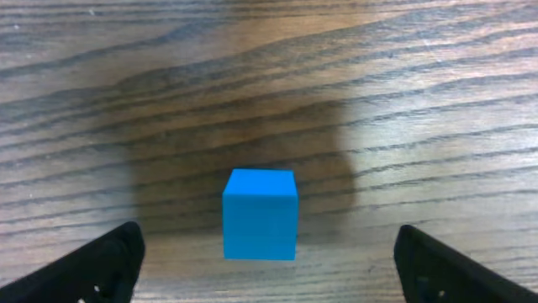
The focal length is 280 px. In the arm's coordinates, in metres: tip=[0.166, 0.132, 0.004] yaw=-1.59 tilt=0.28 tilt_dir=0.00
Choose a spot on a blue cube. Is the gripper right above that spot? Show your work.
Blue cube: at (259, 214)
Where the gripper would land: (268, 238)
Error right in the picture ≈ -0.003 m
Error up in the picture ≈ 0.011 m
Picture right, in the arm's axes = (cos(yaw), sin(yaw)) = (cos(-1.59), sin(-1.59)) = (-0.019, -1.000)
Picture up, in the arm's axes = (-sin(yaw), cos(yaw)) = (1.000, -0.019)
Move = error right * picture right + error up * picture up = -0.003 * (-0.019, -1.000) + 0.011 * (1.000, -0.019) = (0.011, 0.003) m
New position = tip + move = (0.166, 0.132) + (0.011, 0.003) = (0.177, 0.135) m
Distance to move = sqrt(0.011^2 + 0.003^2) = 0.011 m
Lined up (within 0.02 m)? 0.011 < 0.02, so yes
